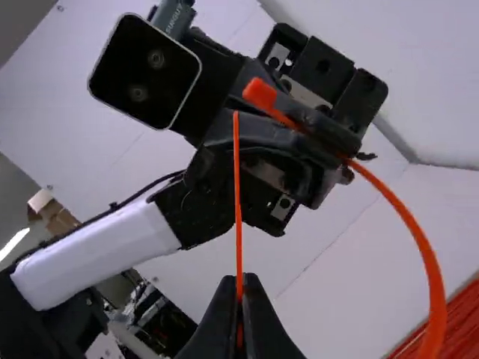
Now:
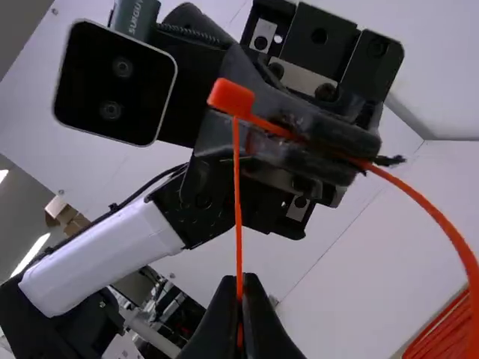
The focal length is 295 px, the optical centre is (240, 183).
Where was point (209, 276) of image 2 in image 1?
[192, 281]
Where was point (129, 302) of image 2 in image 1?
[107, 304]
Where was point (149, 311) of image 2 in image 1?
[127, 314]
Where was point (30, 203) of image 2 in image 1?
[13, 195]
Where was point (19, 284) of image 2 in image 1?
[11, 276]
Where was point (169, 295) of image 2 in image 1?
[149, 299]
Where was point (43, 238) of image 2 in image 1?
[21, 232]
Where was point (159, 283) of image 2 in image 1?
[139, 286]
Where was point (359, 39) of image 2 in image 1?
[354, 75]
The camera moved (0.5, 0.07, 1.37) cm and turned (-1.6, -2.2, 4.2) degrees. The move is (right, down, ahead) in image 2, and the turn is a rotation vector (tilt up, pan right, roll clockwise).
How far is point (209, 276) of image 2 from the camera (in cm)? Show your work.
Same point in image 1: (192, 281)
Lens distortion: small
With the camera's turn undone = (192, 281) rotated by (1.6, 2.2, -4.2) degrees = (211, 274)
Parallax in x = 211 - 209 = 2 px, too small to triangulate
Estimated depth: about 86.0 cm
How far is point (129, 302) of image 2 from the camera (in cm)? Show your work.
Same point in image 1: (107, 304)
Lens distortion: small
With the camera's turn undone = (107, 304) rotated by (1.6, 2.2, -4.2) degrees = (130, 301)
Parallax in x = 130 - 129 = 1 px, too small to triangulate
Estimated depth: about 156.2 cm
